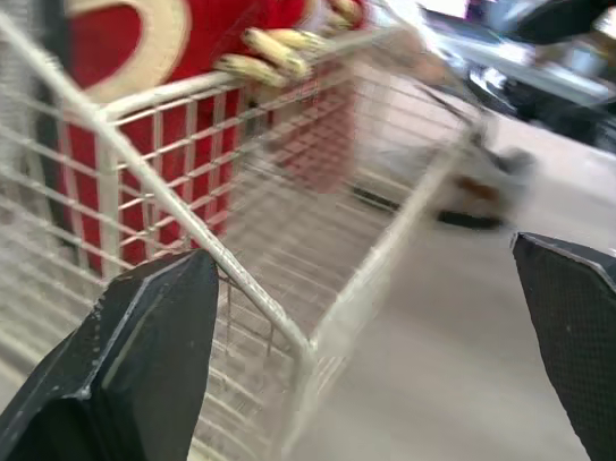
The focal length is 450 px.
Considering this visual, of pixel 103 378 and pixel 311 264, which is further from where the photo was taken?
pixel 311 264

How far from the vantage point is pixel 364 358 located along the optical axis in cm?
24.1

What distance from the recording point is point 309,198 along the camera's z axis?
363mm

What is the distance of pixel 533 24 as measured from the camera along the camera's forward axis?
28.0cm

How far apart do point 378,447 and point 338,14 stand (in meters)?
0.211

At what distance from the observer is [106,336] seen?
0.061m

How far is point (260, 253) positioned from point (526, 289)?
0.222 meters

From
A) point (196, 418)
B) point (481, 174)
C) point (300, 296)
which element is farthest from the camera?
point (481, 174)

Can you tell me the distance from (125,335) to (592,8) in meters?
0.330

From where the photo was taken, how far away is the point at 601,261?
0.237ft

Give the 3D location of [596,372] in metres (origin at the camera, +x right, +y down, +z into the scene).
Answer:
(0.045, 0.022, 0.068)

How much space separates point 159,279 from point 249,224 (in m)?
0.253

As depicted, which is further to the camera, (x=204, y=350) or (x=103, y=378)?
(x=204, y=350)

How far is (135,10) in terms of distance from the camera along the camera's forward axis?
0.504ft

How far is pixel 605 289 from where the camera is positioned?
0.218ft

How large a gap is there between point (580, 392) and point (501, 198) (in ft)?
1.153

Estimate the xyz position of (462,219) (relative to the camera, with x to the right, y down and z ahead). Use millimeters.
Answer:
(136, -10, 388)

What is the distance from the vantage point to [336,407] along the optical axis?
211 millimetres

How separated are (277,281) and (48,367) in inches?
8.70

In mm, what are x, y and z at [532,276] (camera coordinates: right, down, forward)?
(47, 10, 92)

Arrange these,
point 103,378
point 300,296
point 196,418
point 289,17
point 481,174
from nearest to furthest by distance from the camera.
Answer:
point 103,378 → point 196,418 → point 289,17 → point 300,296 → point 481,174

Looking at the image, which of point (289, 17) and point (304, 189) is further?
point (304, 189)

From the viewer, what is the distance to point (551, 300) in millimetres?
83
